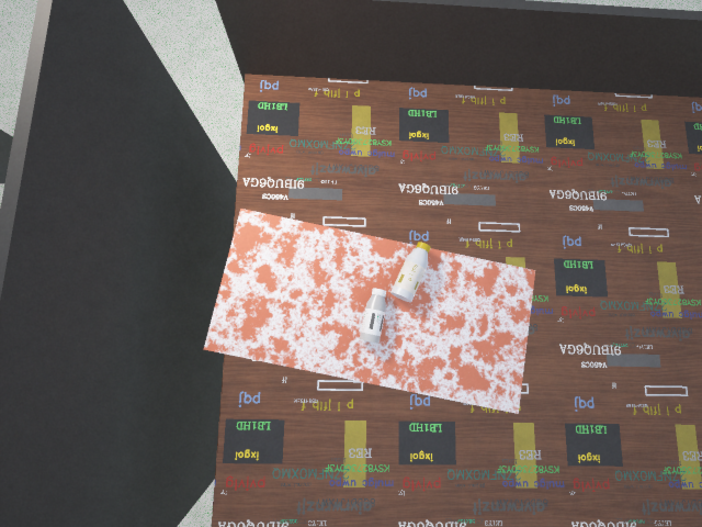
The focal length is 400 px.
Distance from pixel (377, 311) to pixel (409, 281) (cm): 9.1
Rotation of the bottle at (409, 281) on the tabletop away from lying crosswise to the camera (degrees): 65
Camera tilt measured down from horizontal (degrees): 80
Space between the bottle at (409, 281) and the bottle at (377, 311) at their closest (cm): 0.9
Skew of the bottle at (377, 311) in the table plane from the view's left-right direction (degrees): 78
